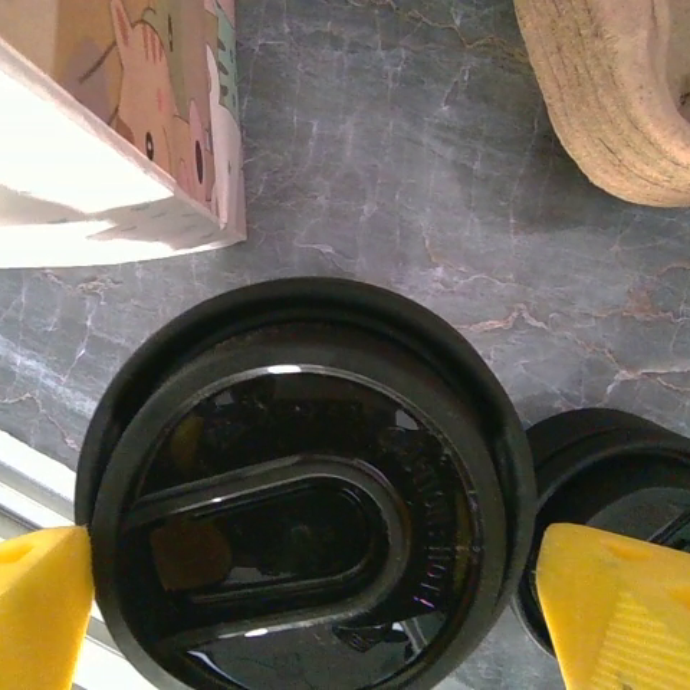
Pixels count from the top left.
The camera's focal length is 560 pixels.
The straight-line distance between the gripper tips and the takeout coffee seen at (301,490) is 10 mm.
